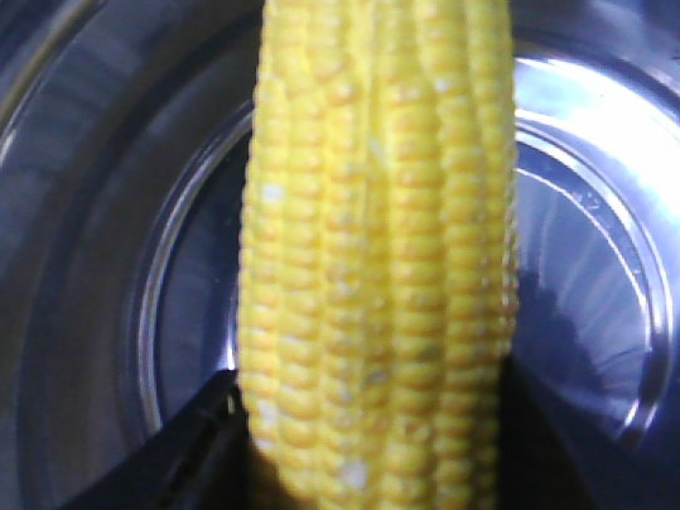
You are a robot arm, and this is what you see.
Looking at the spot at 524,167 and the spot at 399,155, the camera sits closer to the spot at 399,155.
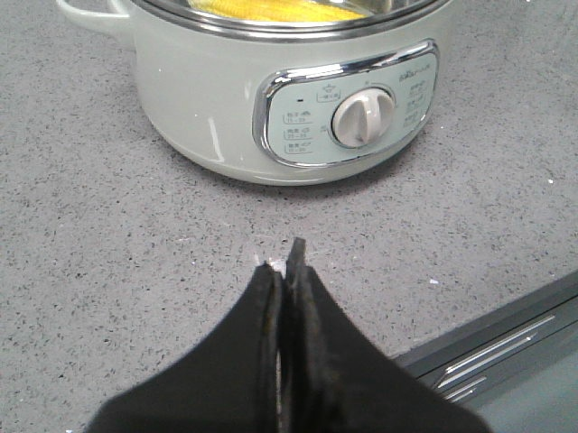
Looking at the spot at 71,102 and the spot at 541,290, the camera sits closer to the spot at 541,290.
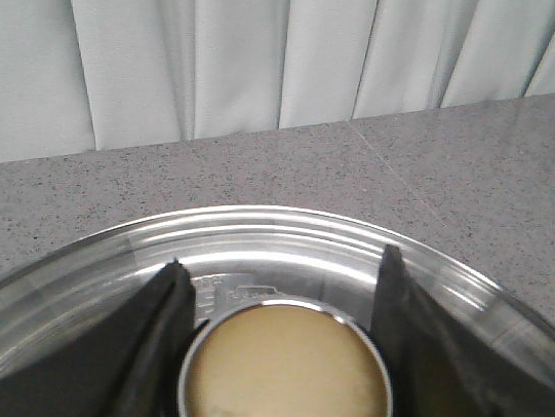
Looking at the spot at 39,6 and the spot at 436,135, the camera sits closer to the spot at 39,6.
